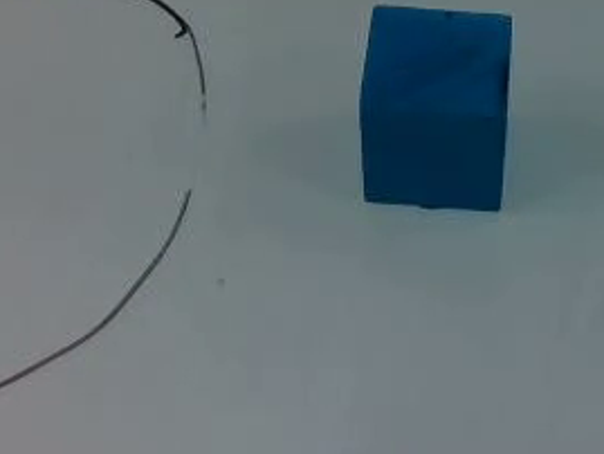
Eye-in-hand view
Operator: Can the hand, opened 0.1 m, get around the blue cube?
Robot: Yes
Operator: Quick one: depth of the blue cube?
Robot: 0.454 m
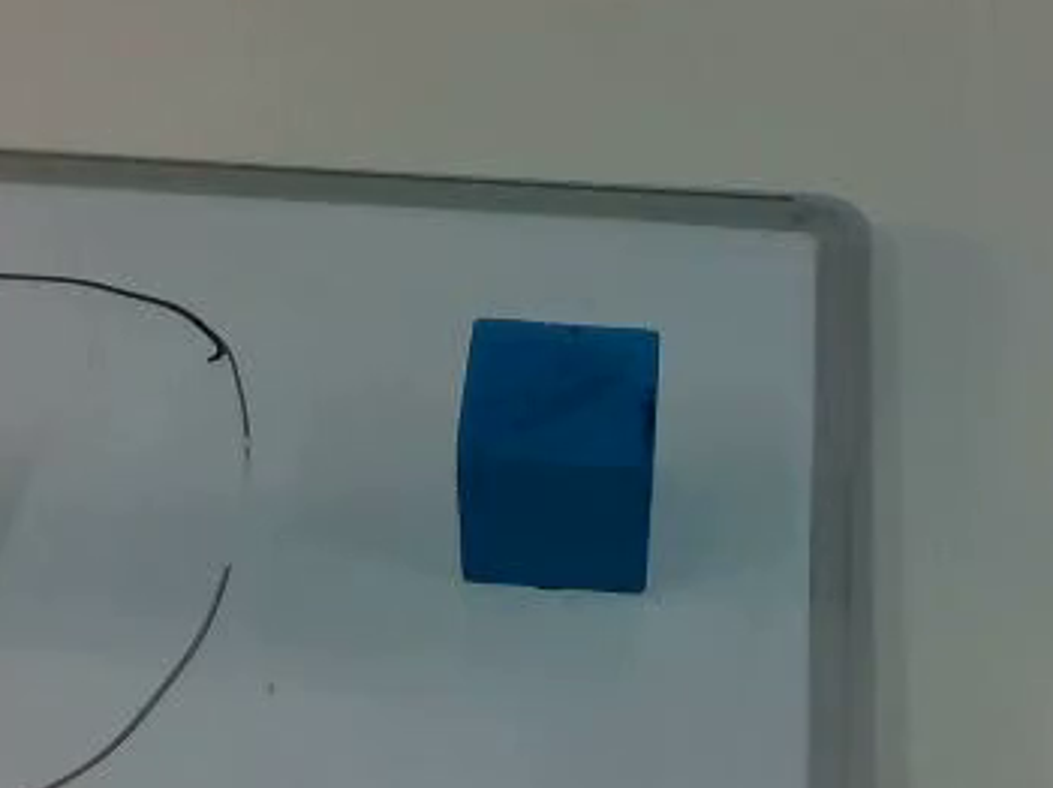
Operator: Quick one: depth of the blue cube?
Robot: 0.456 m
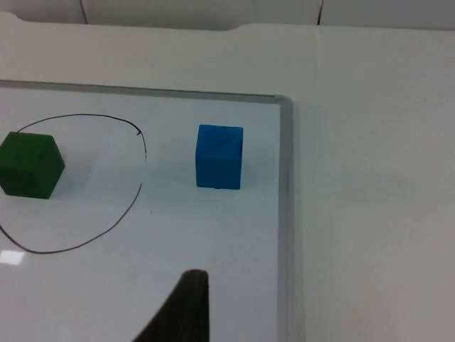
Operator: Quick one: depth of the green cube at (x=32, y=165)?
Robot: 0.434 m
